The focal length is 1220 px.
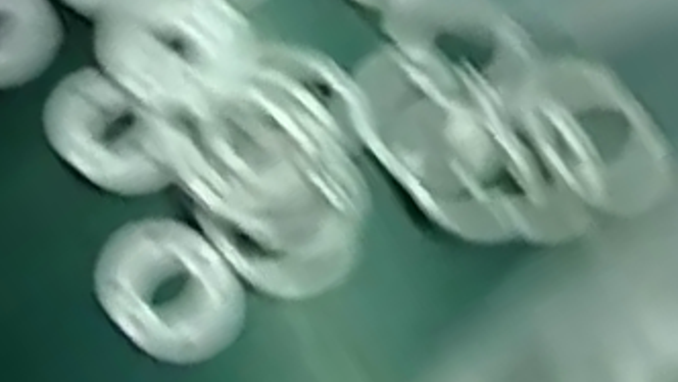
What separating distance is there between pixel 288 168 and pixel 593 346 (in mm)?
121

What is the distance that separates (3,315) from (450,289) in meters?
0.17

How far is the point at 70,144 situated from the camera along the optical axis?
0.44 m

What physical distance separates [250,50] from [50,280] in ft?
0.38

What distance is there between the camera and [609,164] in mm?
470

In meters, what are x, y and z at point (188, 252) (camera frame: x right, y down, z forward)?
(-0.054, 0.022, 0.433)

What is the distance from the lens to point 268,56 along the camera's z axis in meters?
0.47

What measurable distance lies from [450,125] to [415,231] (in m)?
0.05

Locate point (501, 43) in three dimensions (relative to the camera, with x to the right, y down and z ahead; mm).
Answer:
(63, -57, 489)

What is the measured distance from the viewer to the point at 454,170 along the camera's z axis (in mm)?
465

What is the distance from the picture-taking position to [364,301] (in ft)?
1.43

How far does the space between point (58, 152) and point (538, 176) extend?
0.587 ft

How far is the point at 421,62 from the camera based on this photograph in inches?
18.95

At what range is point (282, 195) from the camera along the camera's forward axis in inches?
17.35

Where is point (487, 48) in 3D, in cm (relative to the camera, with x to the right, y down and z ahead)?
(5.7, -5.6, 48.8)

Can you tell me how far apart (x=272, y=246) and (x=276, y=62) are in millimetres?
76

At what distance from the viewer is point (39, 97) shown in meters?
0.45

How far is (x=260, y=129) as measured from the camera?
1.471 feet
